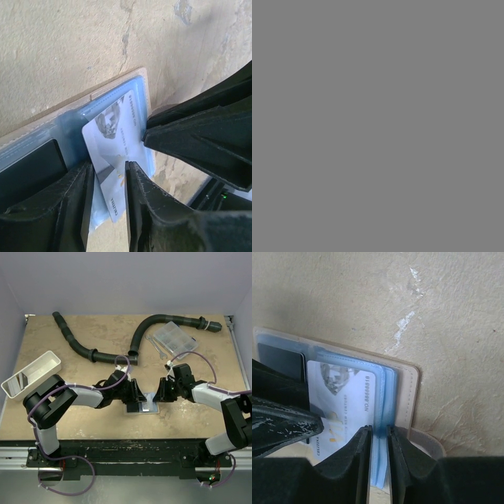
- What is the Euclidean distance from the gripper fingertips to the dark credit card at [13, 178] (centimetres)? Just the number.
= 5.8
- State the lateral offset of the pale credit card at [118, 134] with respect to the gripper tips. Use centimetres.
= 0.6 right
